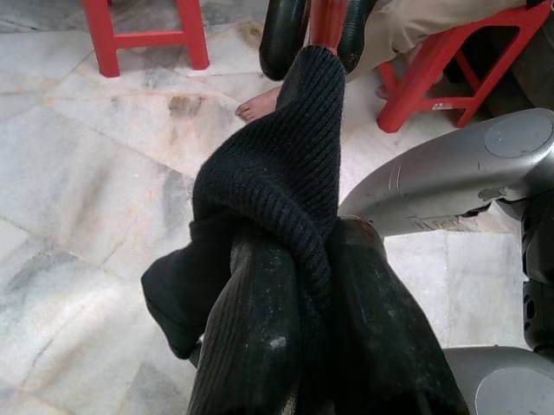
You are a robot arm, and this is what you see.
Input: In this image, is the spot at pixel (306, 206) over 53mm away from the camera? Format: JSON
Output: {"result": true}
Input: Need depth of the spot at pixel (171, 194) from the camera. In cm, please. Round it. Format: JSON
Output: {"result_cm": 91}
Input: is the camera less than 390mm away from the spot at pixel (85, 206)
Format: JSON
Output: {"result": false}
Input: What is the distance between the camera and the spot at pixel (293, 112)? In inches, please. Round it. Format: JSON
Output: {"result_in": 3}
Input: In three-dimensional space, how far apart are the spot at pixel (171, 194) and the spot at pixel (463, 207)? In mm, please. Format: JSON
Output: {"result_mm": 739}
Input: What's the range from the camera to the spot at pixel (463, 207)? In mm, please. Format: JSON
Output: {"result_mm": 332}
